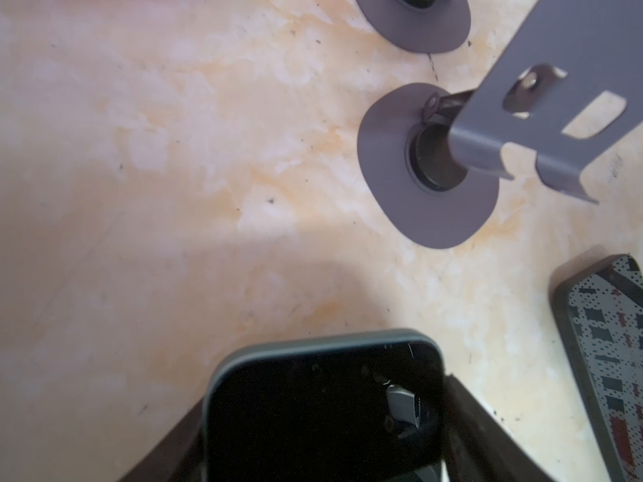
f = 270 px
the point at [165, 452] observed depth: 66 millimeters.
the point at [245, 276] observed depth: 109 millimeters.
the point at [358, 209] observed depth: 126 millimeters.
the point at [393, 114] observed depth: 138 millimeters.
